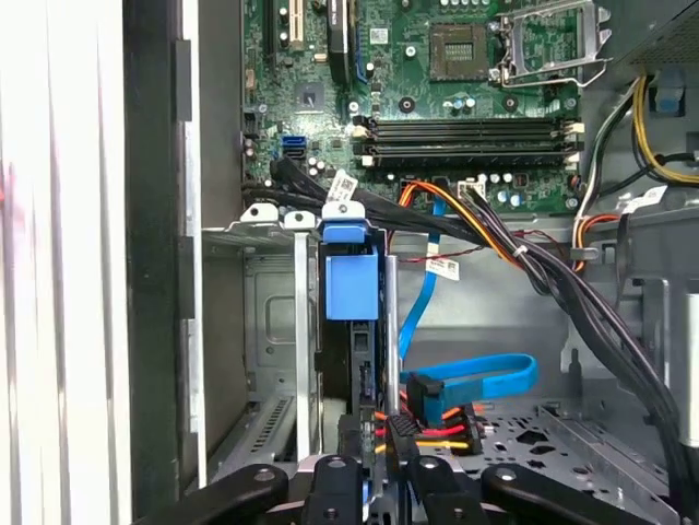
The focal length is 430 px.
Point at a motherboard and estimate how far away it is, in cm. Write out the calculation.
Pixel: (377, 90)
Edge pixels: (245, 107), (579, 107)
Apparent size = 579 - 245 = 334 px
Real size: about 24.6 cm
Depth = focal length * real size / apparent size = 430 * 24.6 / 334 = 31.7 cm
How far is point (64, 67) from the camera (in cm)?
34.5
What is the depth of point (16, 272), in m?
0.345
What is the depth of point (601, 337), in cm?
21.3
